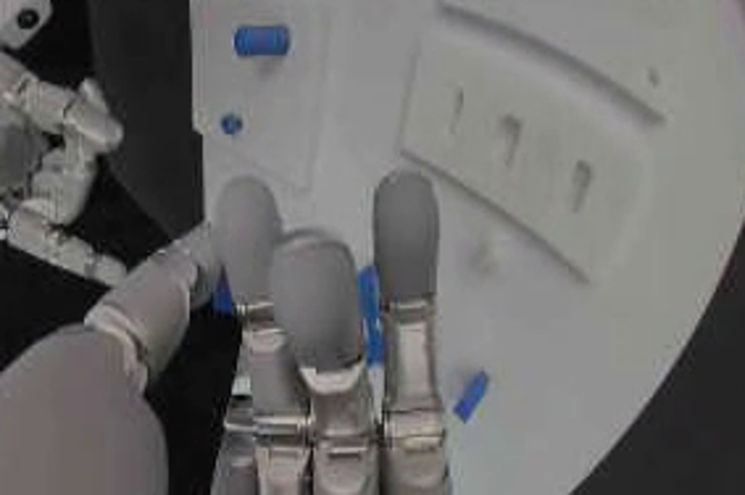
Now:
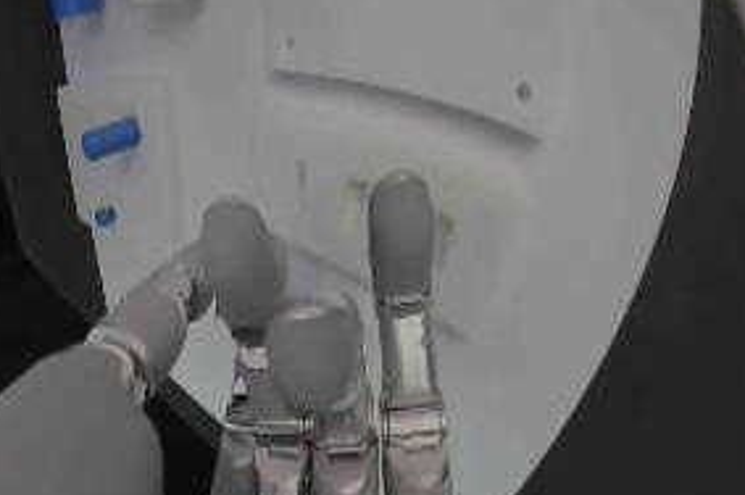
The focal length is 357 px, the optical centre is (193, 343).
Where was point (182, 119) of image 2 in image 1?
[337, 37]
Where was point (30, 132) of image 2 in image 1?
[142, 42]
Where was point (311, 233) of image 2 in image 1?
[461, 160]
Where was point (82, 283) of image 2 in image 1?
[180, 198]
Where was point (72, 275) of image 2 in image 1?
[168, 190]
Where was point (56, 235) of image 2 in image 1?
[157, 148]
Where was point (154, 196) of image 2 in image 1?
[295, 106]
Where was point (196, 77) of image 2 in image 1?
out of view
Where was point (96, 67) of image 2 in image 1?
out of view
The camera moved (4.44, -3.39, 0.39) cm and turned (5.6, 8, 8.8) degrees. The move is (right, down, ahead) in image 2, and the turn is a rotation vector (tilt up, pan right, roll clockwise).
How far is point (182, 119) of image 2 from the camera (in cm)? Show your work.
Same point in image 1: (337, 37)
Lens distortion: too large to triangulate
Depth by eye ≈ 19.5 cm
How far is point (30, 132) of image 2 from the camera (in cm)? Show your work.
Same point in image 1: (142, 42)
Lens distortion: too large to triangulate
Depth by eye ≈ 39.4 cm
